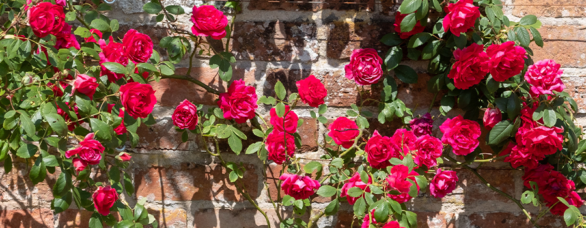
- How long is the red brick at (193, 182) please (cm)? Reply in plain English.
- around 22.4 cm
- how wide would u say the rose bloom at (469, 66) is
(Unit: cm) Reply in plain English.
- About 7.7 cm across.
- Guess how far the rose bloom at (469, 66) is from the lens. (Unit: cm) Reply in plain English.
- Estimated at 82.8 cm.
- How far would I have to move to get from the red brick at (193, 182) to the rose bloom at (469, 66) in a straight line (cm)? Reply in plain English.
- I get 51.9 cm.
